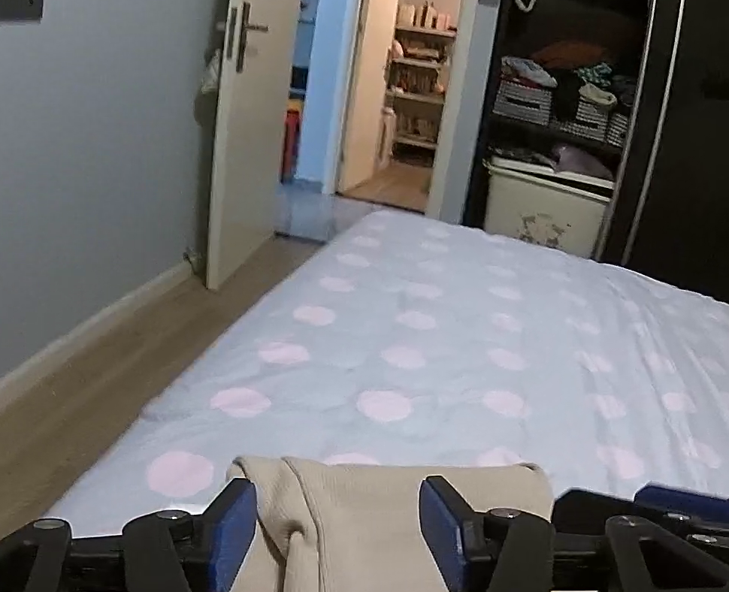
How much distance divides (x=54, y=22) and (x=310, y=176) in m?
2.683

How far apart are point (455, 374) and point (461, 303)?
0.274m

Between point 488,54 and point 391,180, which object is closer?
point 488,54

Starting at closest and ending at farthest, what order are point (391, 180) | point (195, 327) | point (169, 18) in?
point (169, 18) < point (195, 327) < point (391, 180)

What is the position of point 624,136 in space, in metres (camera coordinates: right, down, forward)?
(1.136, -0.721, 2.194)

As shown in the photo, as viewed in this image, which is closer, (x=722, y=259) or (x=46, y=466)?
(x=46, y=466)

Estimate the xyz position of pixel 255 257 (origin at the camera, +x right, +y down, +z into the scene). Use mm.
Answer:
(-489, -179, 2494)

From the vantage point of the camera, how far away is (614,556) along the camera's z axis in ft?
0.248

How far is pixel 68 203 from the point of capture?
54.08 inches

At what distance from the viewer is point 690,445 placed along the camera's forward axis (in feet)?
2.386

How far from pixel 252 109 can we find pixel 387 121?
9.039 ft

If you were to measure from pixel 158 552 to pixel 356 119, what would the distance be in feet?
12.772

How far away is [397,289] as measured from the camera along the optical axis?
42.48 inches

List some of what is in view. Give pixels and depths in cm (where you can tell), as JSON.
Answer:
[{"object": "wood floor strip", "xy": [1, 427], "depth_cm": 117.8}, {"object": "dark wardrobe", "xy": [715, 81], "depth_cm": 193.9}, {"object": "beige ribbed garment", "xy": [384, 532]}, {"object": "open door", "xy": [249, 81], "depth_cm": 191.4}]

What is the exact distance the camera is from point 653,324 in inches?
45.27

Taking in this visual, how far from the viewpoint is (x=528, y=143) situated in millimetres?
2471

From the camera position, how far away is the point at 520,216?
252.8cm

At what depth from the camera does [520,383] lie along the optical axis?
2.670ft
